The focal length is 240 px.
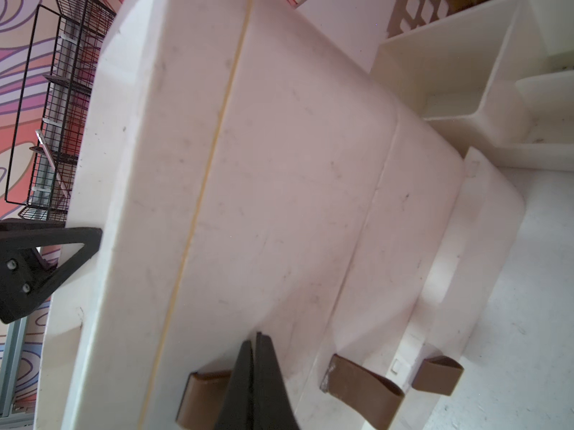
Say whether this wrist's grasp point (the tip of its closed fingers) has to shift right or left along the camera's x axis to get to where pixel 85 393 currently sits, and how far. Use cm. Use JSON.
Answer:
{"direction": "left", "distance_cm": 4.4}

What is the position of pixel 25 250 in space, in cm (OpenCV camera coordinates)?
(-21.7, 2.8, 17.1)

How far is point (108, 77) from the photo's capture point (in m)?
0.17

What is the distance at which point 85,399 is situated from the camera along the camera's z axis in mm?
61

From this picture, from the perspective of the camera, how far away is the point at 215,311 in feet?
0.26

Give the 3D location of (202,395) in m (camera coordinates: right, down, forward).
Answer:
(-0.030, 0.059, 0.081)

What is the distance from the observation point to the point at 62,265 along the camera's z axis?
0.613 feet

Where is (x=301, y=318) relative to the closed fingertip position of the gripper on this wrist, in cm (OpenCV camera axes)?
(1.9, -0.9, 1.1)

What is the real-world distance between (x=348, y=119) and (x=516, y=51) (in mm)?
131

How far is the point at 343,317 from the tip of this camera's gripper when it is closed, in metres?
0.05

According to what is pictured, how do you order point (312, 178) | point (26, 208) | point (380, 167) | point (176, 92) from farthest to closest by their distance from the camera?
point (26, 208), point (380, 167), point (312, 178), point (176, 92)

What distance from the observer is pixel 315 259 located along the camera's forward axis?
0.10 metres

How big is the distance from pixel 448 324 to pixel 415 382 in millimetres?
41

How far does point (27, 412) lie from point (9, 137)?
0.62 metres

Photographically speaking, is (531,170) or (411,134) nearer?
(411,134)

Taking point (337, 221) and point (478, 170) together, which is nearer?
point (337, 221)

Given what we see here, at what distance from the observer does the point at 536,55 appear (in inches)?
6.41

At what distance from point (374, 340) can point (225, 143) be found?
0.432 feet

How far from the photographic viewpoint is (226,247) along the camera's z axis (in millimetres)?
77

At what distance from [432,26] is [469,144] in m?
0.08

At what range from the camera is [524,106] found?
0.573 ft

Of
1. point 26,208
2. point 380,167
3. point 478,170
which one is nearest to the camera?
point 380,167

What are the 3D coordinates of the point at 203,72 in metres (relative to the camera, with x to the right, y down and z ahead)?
(-0.023, -0.035, 0.062)

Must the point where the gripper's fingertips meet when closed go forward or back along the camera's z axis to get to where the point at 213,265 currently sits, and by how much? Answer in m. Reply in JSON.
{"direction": "back", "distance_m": 0.019}

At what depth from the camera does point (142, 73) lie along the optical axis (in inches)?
2.20

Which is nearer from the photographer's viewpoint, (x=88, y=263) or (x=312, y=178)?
(x=312, y=178)

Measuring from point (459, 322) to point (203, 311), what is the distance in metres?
0.18
